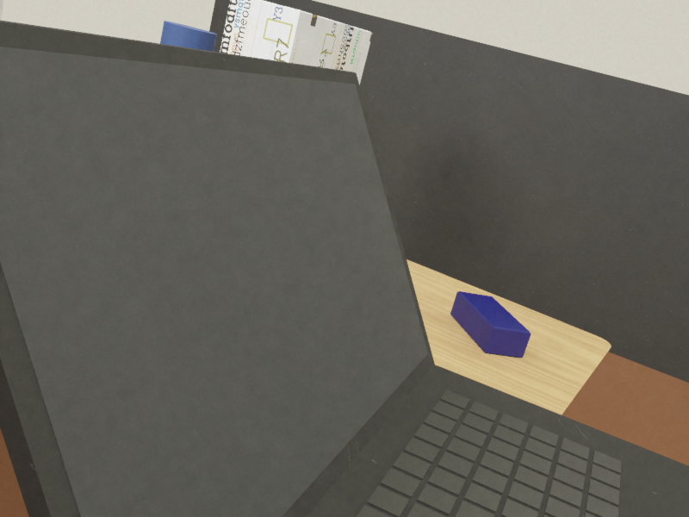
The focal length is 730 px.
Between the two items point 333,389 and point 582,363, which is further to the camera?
point 582,363

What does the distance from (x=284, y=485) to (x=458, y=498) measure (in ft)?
0.33

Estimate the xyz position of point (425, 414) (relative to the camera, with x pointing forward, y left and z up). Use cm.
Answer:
(43.2, -4.8, -9.2)

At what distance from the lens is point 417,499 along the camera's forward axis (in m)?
0.35

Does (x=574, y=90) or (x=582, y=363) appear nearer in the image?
(x=582, y=363)

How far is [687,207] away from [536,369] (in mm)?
389

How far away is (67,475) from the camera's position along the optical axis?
20.5cm

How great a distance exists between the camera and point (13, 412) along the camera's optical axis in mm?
196

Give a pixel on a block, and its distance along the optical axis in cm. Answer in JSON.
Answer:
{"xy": [490, 325], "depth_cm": 58.2}

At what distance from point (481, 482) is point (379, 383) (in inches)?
3.04

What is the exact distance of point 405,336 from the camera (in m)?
0.47

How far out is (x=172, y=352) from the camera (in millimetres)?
258

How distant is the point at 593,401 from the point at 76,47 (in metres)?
0.45

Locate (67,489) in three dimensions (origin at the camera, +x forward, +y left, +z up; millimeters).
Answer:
(205, 77, -64)

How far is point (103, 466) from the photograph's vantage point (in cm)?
21.8

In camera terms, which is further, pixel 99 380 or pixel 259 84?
pixel 259 84

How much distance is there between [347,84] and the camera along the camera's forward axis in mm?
472

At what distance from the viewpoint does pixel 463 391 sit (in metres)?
0.48
